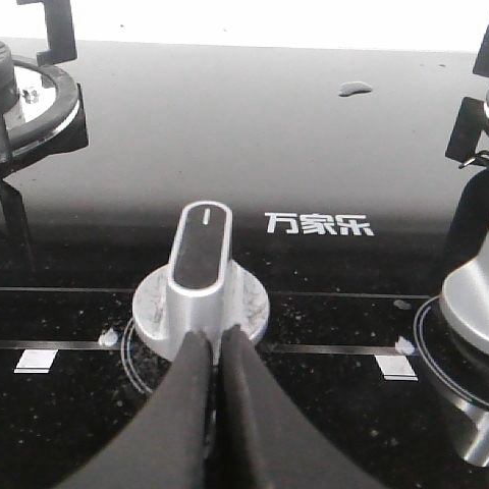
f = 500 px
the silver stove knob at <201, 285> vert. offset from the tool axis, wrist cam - up by 1 cm
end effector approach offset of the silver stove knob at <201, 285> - 2 cm
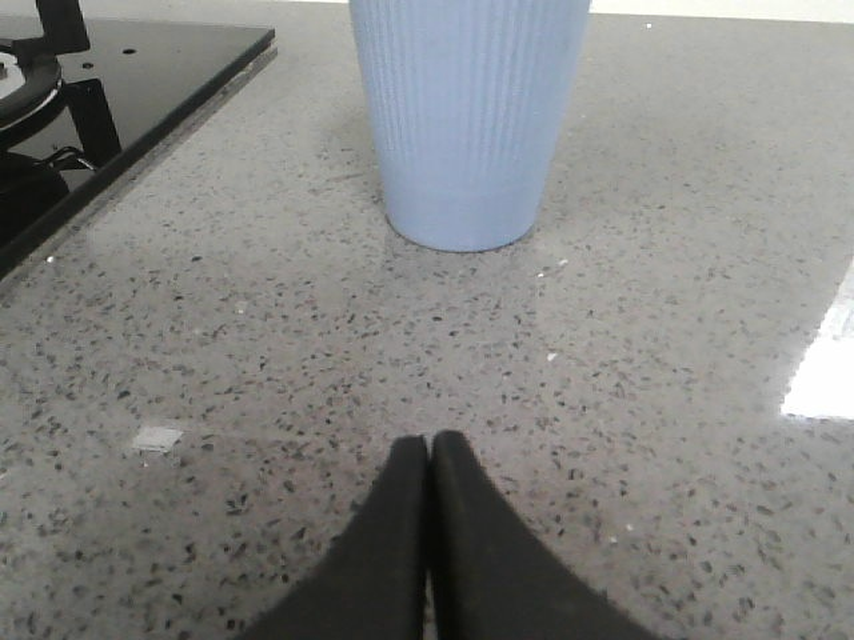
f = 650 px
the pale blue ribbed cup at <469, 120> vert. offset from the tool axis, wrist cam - up by 5 cm
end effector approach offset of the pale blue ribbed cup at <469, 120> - 10 cm
